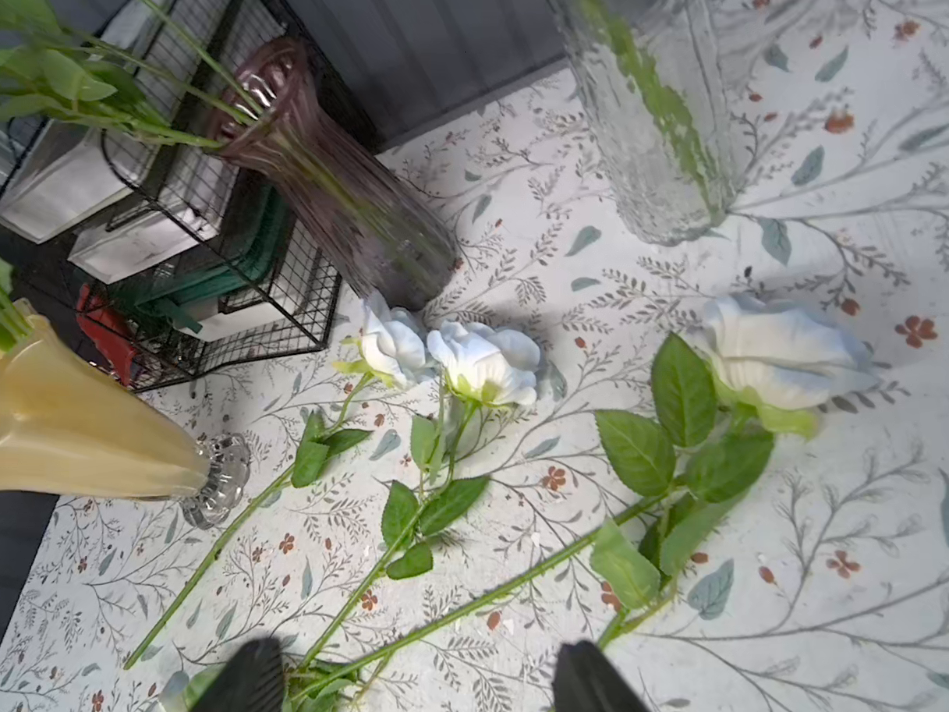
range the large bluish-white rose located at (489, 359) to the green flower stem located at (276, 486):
244 mm
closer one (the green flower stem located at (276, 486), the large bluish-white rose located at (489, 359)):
the large bluish-white rose
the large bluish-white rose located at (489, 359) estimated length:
72 mm
